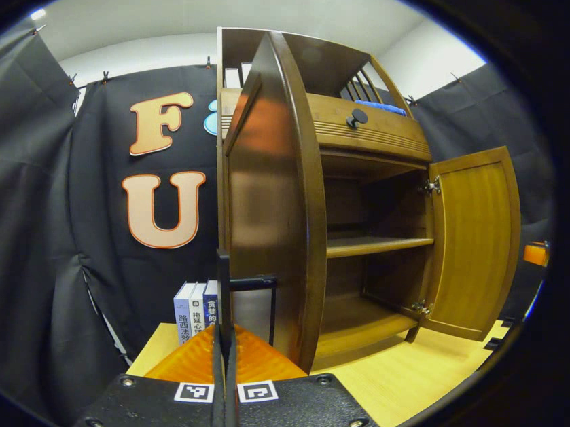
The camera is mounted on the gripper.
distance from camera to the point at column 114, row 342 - 56.7 cm
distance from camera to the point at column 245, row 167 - 25.4 cm
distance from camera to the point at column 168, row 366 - 6.7 cm
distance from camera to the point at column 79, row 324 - 42.3 cm
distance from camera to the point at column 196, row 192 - 69.7 cm
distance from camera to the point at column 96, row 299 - 54.9 cm
